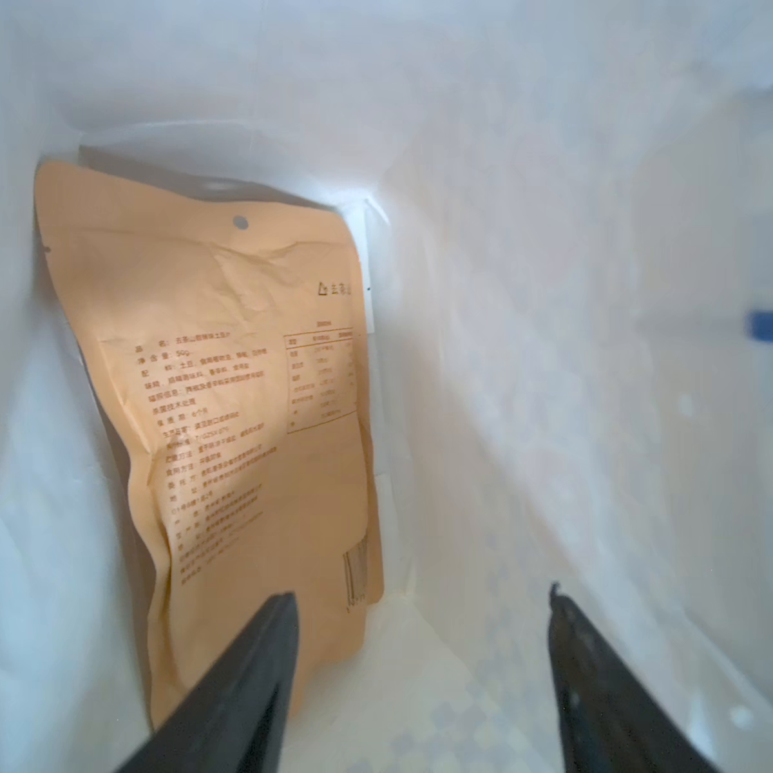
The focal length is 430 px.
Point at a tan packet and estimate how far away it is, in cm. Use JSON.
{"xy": [209, 296], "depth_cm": 19.5}
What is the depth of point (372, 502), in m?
0.29
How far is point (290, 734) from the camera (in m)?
0.25
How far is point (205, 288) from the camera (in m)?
0.19
